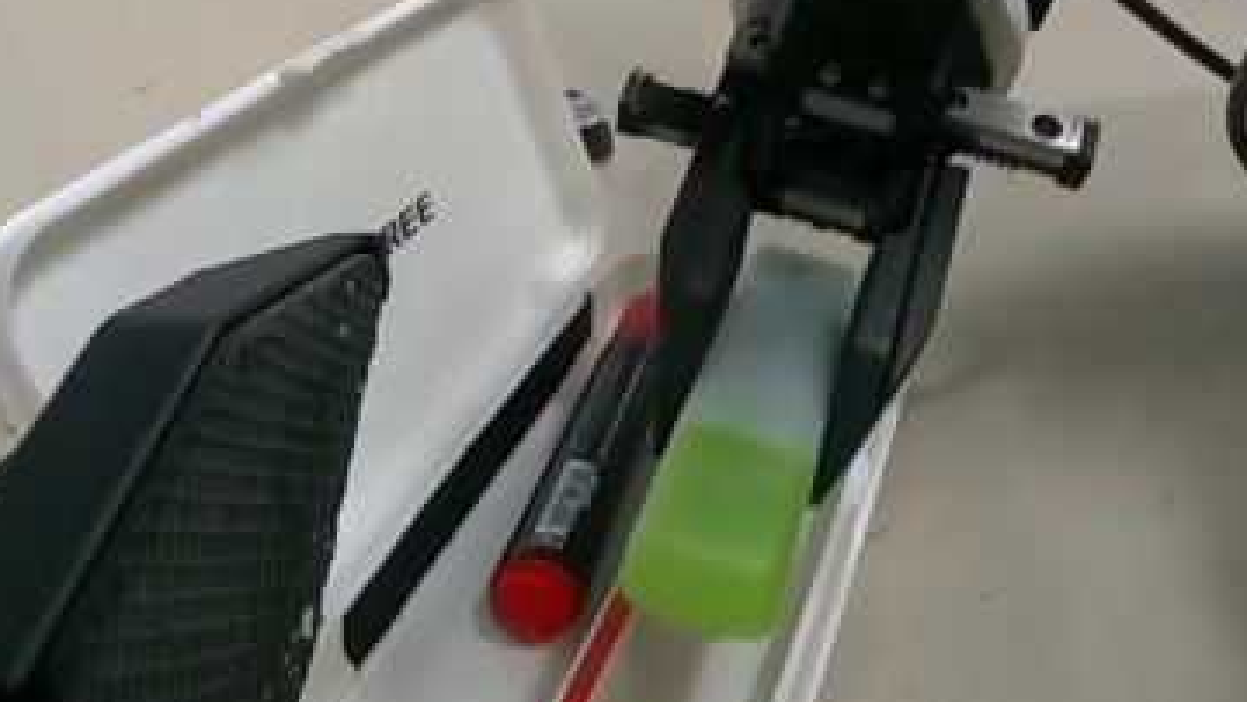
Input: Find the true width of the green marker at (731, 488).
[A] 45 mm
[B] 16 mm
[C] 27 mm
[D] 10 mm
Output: C
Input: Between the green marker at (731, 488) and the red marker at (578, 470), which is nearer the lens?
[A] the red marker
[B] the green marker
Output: B
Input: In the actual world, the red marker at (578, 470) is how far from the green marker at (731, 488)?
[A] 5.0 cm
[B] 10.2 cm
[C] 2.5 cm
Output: A
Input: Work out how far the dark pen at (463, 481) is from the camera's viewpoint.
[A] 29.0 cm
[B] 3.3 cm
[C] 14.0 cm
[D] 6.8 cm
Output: A
